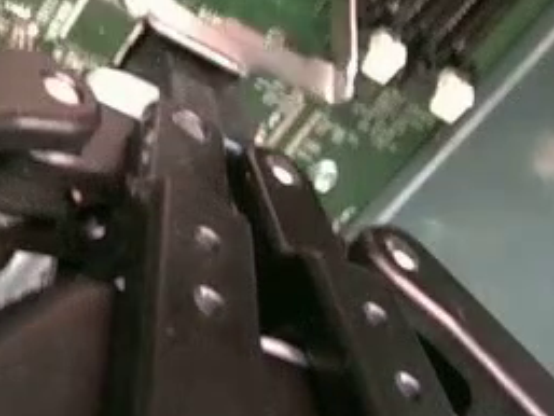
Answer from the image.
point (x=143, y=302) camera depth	8 cm
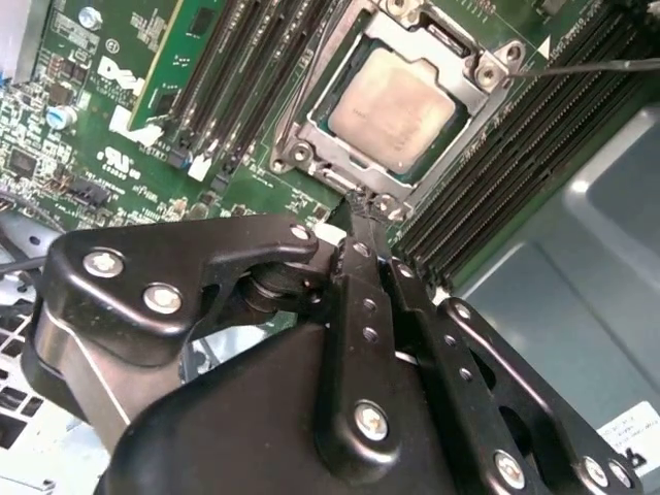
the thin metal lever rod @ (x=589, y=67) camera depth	13 cm
